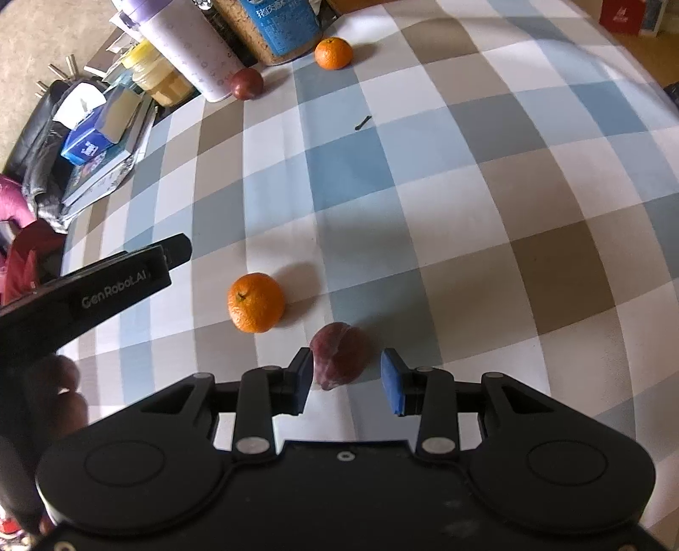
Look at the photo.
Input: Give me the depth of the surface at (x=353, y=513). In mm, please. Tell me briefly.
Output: Approximately 40 millimetres.
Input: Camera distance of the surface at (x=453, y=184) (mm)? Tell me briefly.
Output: About 209 millimetres from the camera.
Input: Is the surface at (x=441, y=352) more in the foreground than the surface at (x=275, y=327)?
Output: Yep.
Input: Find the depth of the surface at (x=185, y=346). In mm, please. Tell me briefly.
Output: Approximately 247 millimetres.
